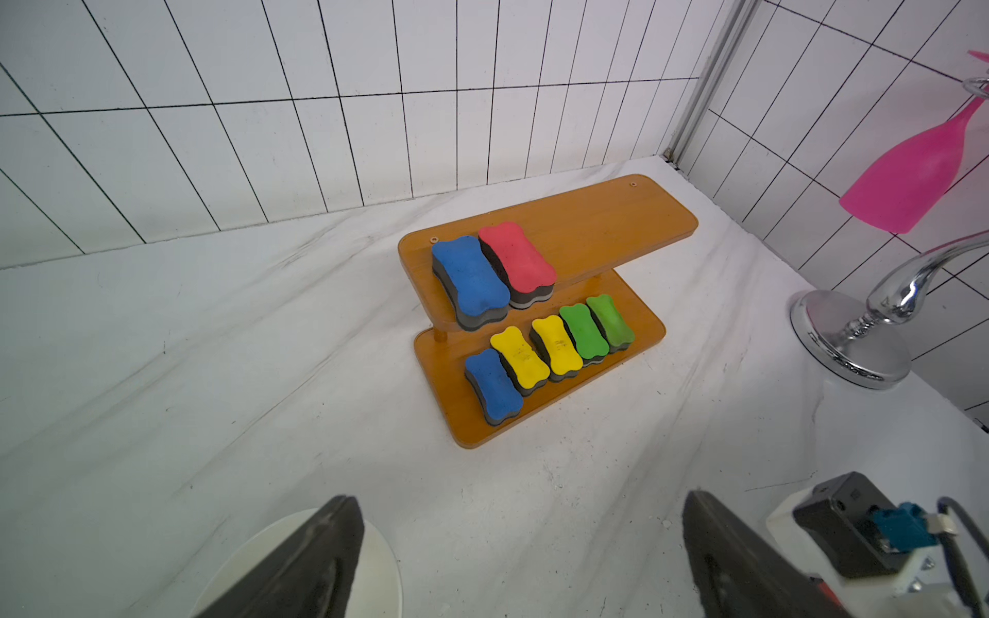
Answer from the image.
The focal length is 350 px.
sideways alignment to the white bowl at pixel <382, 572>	9 centimeters to the left
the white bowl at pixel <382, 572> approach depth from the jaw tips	7 centimeters
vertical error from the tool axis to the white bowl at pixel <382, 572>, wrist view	16 centimeters down
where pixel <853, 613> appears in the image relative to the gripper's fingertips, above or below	below
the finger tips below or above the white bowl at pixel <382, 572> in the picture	above
